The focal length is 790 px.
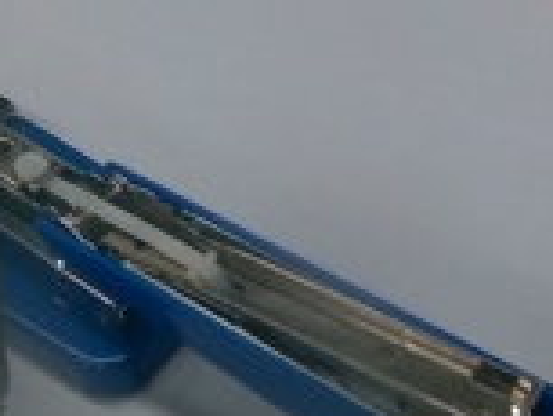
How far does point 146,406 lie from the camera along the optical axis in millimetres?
176

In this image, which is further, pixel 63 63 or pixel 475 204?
pixel 63 63

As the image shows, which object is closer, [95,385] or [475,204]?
[95,385]

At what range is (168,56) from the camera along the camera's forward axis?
27.2cm

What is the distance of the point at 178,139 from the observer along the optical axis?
0.241 metres

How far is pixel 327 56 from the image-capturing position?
27.2 centimetres

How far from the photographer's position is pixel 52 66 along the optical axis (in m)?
0.268

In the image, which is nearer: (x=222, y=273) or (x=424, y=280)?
(x=222, y=273)

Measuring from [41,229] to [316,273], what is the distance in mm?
63

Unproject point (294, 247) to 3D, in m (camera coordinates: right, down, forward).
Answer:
(0.005, 0.011, 0.210)

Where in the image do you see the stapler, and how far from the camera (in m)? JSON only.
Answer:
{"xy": [157, 265], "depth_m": 0.163}

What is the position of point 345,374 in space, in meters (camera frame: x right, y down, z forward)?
(0.012, 0.030, 0.141)

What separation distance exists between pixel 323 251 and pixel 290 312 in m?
0.059

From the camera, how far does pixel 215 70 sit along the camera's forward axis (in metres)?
0.267

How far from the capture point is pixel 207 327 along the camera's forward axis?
155 mm

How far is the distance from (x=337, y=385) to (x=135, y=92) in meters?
0.148

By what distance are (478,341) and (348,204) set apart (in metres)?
0.055

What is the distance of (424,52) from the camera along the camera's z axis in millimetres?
275
